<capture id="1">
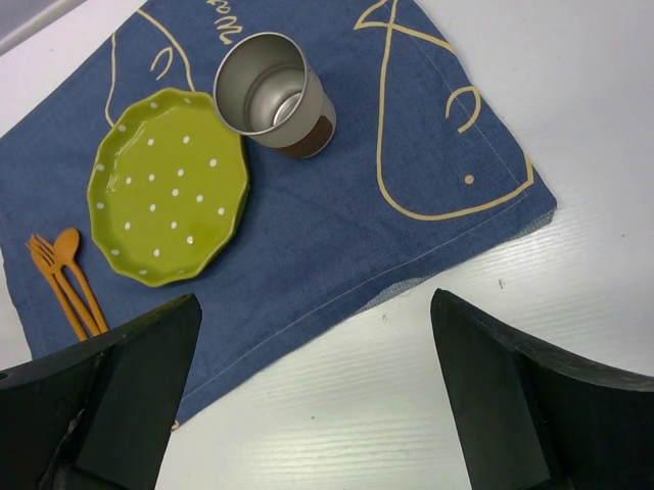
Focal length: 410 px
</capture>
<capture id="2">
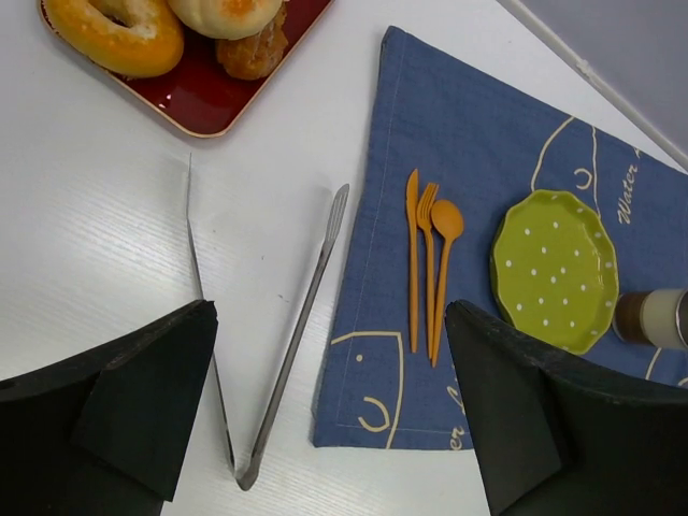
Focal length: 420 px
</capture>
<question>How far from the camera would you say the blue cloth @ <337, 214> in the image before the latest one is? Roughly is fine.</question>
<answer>I'd say 0.34m.</answer>
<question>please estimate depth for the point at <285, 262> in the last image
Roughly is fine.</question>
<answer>Roughly 0.38m from the viewpoint.</answer>
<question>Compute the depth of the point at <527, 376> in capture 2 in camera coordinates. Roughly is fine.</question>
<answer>I'd say 0.09m.</answer>
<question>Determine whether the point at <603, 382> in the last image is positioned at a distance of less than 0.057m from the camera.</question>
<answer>nope</answer>
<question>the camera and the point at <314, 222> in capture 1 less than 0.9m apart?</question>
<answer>yep</answer>
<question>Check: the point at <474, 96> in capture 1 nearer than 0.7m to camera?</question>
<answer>yep</answer>
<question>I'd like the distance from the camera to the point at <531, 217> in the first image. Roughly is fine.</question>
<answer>Depth: 0.29m.</answer>
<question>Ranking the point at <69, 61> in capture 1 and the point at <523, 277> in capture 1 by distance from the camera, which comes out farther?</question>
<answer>That's the point at <69, 61> in capture 1.</answer>
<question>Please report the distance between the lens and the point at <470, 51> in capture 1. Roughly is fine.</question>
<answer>It's 0.32m away.</answer>
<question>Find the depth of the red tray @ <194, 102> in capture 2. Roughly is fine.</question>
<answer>0.36m.</answer>
